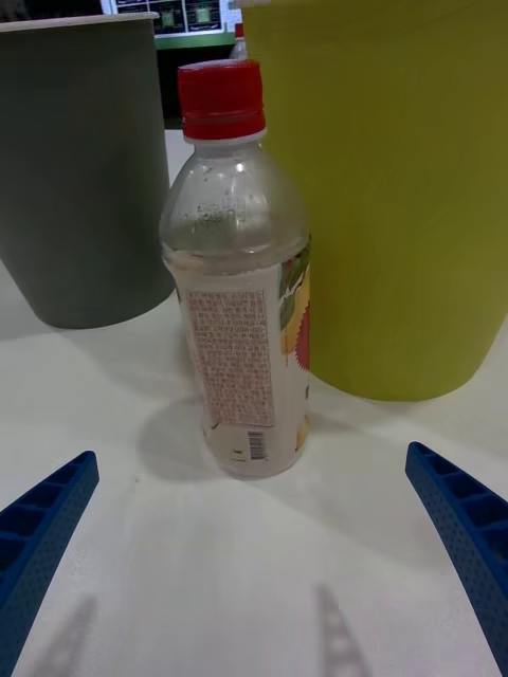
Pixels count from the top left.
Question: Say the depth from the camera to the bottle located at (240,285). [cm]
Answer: 16.6

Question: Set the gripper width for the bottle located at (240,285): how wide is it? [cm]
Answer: 5.9

